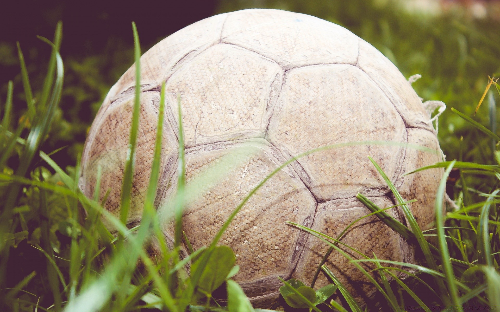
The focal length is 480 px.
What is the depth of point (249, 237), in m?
0.275
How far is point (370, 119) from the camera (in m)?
0.294
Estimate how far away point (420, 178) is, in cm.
30.1
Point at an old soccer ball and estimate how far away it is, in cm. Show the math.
Position in the image: (282, 121)
Edges: (107, 99), (437, 183)
Span in the image = √((437 − 107)² + (183 − 99)²) = 341 px
Actual span ≈ 20.8 cm
Depth = focal length × actual span ÷ span in the image = 480 × 20.8 ÷ 341 = 29.3 cm
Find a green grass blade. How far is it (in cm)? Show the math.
Position in the image: (132, 137)
Edges: (124, 222), (135, 23)
Span in the image = √((135 − 124)² + (222 − 23)²) = 199 px
Actual span ≈ 10.5 cm
Depth = focal length × actual span ÷ span in the image = 480 × 10.5 ÷ 199 = 25.3 cm
